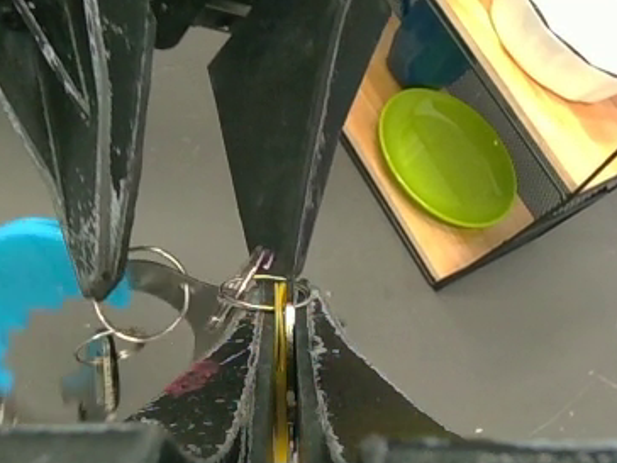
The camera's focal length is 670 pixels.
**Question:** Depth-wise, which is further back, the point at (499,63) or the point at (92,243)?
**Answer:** The point at (499,63) is the more distant one.

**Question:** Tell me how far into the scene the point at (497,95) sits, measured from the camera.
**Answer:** 47.6 centimeters, roughly.

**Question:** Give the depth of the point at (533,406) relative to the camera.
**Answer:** It's about 56.5 centimeters away.

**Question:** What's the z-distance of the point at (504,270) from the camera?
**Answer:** It's roughly 62.4 centimeters from the lens.

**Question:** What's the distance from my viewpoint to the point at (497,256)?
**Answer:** About 57.3 centimeters from the camera.

